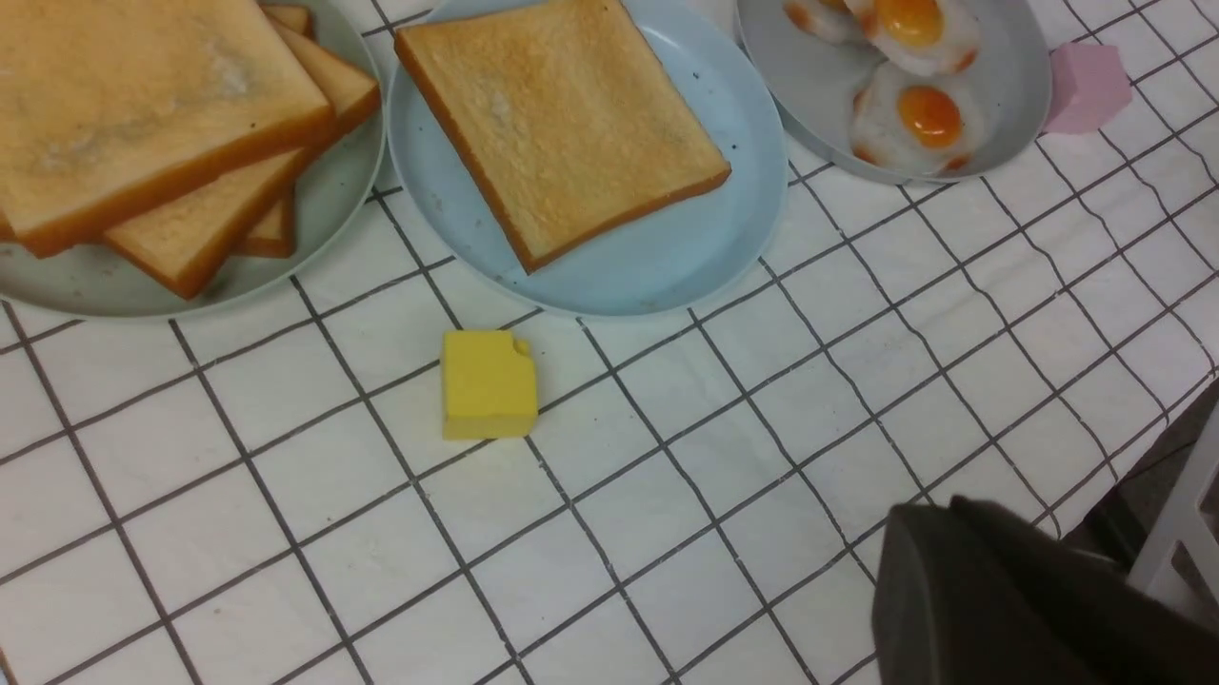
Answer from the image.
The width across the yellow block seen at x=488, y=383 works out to 4 cm.
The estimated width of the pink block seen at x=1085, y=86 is 4 cm.
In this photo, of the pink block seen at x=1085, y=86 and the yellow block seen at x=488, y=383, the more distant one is the pink block.
